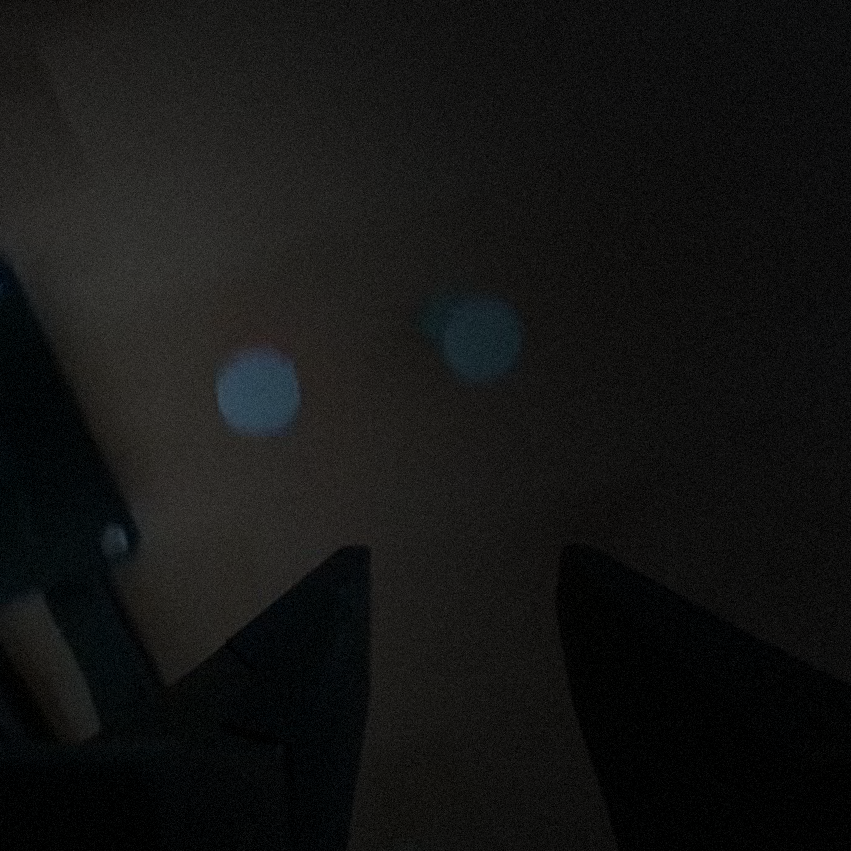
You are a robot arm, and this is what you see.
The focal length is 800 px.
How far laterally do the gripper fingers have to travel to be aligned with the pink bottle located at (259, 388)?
left: 5.1 cm
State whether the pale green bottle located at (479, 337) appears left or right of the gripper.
right
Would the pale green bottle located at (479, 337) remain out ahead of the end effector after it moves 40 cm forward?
no
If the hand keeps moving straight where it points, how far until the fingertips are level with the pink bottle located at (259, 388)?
approx. 15.3 cm
